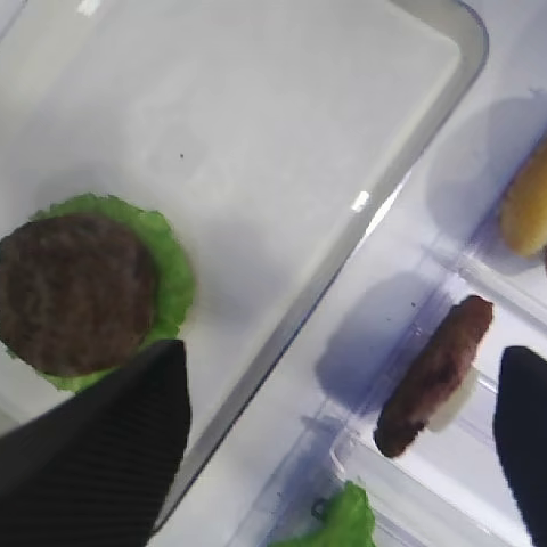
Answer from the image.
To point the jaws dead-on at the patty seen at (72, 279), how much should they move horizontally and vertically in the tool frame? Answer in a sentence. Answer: It's 15.1 cm to the left and 5.7 cm down in the gripper's frame.
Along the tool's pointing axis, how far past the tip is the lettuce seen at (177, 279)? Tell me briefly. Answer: 19.0 cm from the fingertips.
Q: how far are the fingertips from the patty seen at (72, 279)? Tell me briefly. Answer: roughly 24.0 cm
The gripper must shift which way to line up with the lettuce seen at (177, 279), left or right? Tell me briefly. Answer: Left, no doubt.
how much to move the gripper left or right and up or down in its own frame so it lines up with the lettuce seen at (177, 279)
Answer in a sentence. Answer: The gripper should go 9.9 cm to the left and 6.3 cm down.
